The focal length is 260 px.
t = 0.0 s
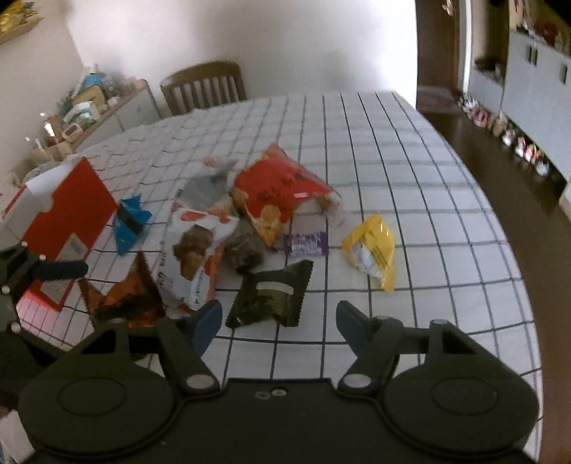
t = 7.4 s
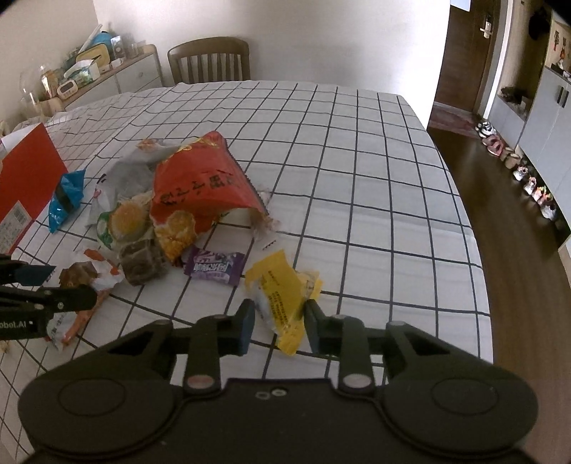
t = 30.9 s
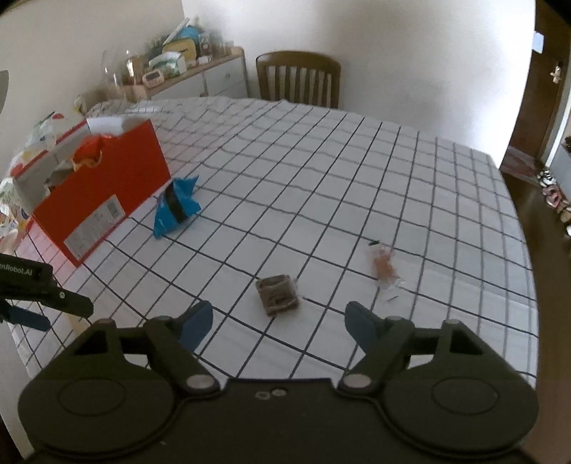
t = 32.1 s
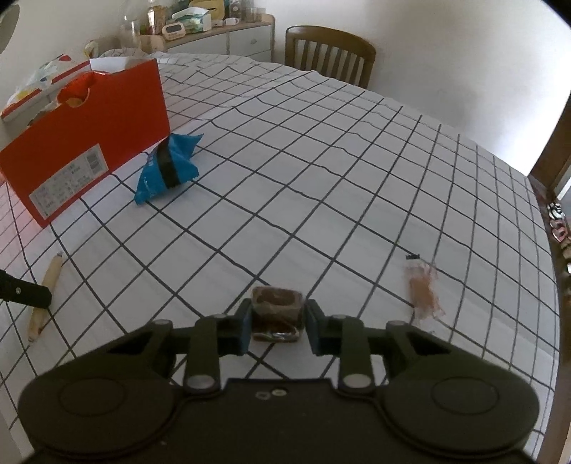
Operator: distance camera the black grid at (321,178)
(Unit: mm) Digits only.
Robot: 258
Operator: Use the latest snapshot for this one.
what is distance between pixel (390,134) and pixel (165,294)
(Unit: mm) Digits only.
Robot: 340
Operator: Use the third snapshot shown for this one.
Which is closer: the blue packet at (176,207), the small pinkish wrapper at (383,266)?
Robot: small pinkish wrapper
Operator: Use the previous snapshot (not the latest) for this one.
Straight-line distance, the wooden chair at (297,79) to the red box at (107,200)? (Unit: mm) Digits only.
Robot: 1057
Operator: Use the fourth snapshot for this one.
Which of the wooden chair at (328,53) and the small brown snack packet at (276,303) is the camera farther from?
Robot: wooden chair
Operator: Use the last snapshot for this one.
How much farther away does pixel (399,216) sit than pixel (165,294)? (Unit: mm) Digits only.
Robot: 55
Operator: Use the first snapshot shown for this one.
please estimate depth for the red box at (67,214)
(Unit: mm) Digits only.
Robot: 280
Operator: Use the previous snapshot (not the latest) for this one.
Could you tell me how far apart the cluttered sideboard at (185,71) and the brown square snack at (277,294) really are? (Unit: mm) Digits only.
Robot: 1055
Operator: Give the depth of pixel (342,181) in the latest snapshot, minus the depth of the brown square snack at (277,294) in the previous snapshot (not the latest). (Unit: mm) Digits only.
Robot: 43
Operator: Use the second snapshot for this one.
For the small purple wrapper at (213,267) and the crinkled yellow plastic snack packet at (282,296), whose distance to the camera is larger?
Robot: small purple wrapper
